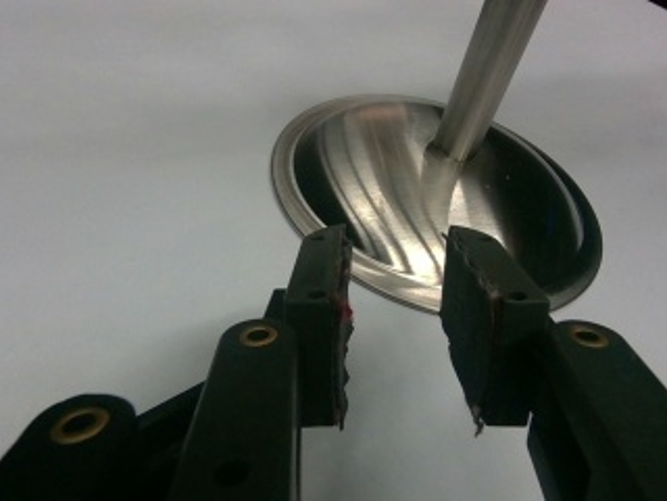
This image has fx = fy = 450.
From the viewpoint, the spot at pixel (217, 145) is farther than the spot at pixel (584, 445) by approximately 14.3 cm.
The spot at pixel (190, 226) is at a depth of 16.3 cm.
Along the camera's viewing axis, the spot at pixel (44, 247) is 14.7 cm out.
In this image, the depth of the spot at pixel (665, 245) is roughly 20.1 cm.
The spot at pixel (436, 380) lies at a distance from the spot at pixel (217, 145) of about 13.3 cm.
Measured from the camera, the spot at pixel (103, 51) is 23.6 cm away.
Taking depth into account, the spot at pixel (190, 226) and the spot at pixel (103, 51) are 13.7 cm apart.
